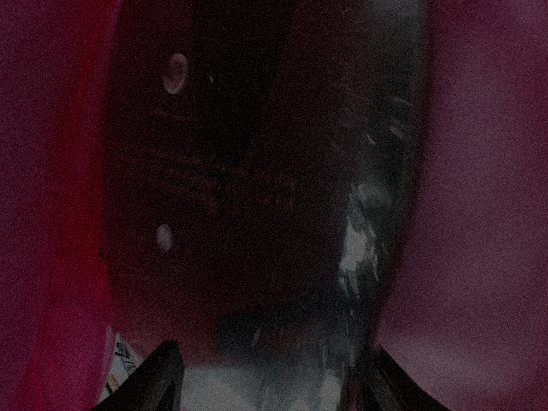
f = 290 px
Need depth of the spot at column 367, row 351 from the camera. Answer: From where the picture was taken, the spot at column 367, row 351 is about 85 mm away.
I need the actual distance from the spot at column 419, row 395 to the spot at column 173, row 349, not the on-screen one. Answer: The spot at column 419, row 395 and the spot at column 173, row 349 sit about 78 mm from each other.
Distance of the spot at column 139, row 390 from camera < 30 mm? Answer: No
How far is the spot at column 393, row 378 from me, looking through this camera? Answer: The spot at column 393, row 378 sits 65 mm from the camera.
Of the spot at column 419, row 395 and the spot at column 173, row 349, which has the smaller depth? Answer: Measured from the camera, the closer of the spot at column 419, row 395 and the spot at column 173, row 349 is the spot at column 419, row 395.
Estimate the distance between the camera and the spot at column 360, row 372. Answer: From where the picture was taken, the spot at column 360, row 372 is about 84 mm away.
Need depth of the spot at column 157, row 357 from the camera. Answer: In this image, the depth of the spot at column 157, row 357 is roughly 79 mm.
